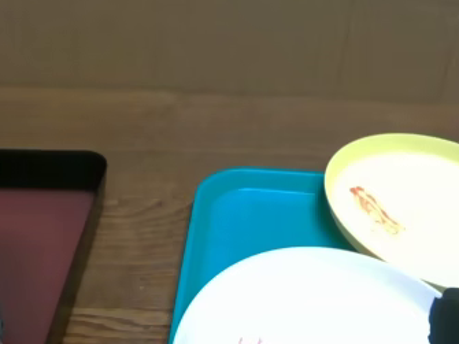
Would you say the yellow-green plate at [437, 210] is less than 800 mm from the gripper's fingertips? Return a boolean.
True
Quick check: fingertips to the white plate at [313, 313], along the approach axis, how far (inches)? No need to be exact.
Roughly 6 in ahead of the tips.
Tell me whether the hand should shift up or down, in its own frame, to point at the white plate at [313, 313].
Move the gripper down.
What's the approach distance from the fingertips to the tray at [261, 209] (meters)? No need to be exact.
0.26 m along the approach axis.
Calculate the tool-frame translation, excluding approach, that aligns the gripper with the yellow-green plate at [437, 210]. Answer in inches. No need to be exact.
Go 8 in right and 6 in down.
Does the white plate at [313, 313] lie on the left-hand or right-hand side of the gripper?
My answer: right.
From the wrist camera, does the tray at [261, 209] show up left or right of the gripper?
For the tray at [261, 209], it's right.
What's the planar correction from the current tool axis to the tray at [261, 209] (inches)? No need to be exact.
Move the gripper 1 in right and 6 in down.
